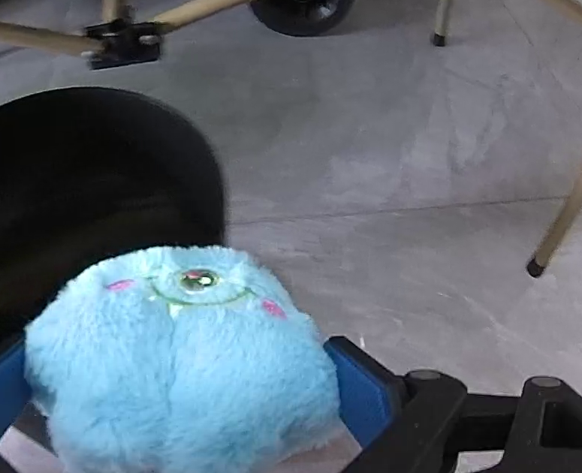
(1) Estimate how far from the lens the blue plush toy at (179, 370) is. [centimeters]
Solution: Around 11.8 centimeters.
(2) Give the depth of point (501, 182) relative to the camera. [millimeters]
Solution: Around 689 millimeters.
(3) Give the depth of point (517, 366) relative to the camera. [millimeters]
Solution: Around 549 millimeters.
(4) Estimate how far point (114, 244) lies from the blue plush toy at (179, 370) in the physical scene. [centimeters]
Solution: Around 38.2 centimeters.
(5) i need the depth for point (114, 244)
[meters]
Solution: Around 0.476 meters.
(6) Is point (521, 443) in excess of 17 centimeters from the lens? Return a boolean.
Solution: False
